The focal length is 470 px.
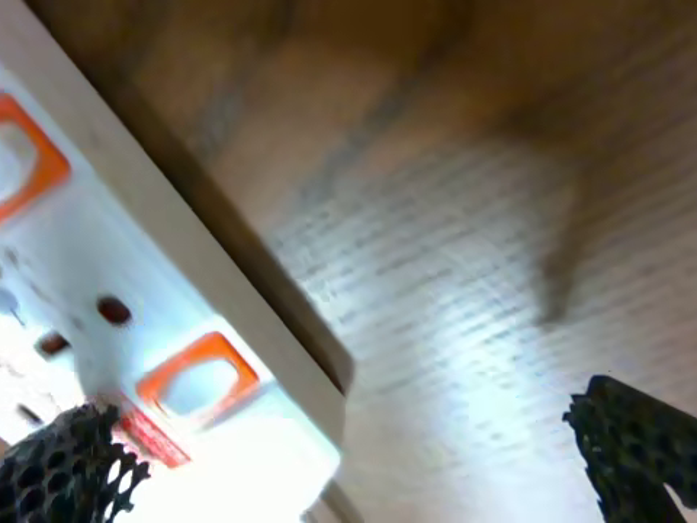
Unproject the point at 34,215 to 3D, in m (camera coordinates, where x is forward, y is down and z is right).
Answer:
(0.077, -0.008, -0.054)

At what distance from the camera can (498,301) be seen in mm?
107

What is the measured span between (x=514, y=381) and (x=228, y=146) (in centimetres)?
8.7

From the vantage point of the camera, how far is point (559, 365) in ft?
0.376

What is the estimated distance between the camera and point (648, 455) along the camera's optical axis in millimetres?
78

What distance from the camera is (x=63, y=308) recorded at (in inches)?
3.33

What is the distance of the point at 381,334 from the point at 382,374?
1.3 cm

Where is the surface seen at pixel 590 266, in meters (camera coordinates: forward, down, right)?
(0.101, 0.001, 0.050)

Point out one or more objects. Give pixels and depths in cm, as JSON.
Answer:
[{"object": "socket", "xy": [83, 247], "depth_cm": 8.1}, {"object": "orange-framed switch", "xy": [201, 381], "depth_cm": 9.4}]

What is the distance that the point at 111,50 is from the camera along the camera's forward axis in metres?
0.084

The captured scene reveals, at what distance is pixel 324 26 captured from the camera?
0.080 meters

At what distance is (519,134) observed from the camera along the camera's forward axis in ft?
0.288

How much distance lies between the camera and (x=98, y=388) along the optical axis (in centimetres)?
9.4

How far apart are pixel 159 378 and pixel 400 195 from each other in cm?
6.1

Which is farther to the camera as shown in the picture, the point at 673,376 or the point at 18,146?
the point at 673,376

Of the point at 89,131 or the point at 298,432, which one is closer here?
the point at 89,131

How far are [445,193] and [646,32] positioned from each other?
41 millimetres

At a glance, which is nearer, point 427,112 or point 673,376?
point 427,112
